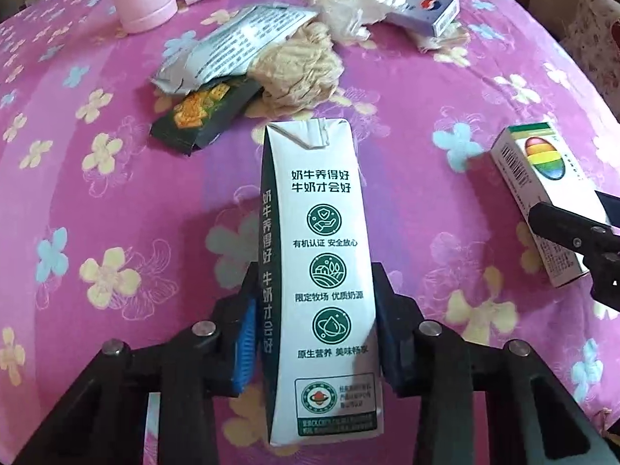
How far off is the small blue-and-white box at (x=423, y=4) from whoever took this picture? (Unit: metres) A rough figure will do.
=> roughly 0.22 metres
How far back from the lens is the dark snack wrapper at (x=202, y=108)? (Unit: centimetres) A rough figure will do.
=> roughly 18 centimetres
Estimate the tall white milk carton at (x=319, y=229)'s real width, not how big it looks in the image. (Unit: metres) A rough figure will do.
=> roughly 0.04 metres
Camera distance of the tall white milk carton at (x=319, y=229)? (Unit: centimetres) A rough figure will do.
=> roughly 10 centimetres
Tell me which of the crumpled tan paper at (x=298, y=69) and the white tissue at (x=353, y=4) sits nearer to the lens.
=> the crumpled tan paper
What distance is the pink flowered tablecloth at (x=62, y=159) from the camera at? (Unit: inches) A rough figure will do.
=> roughly 7 inches
